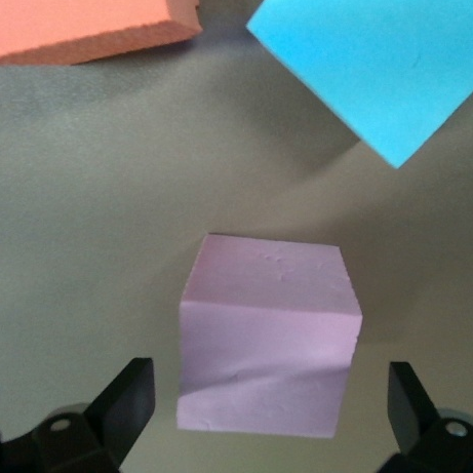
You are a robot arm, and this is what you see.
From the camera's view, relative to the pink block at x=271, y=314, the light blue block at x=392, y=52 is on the right.
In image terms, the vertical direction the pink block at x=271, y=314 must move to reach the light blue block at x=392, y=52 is up.
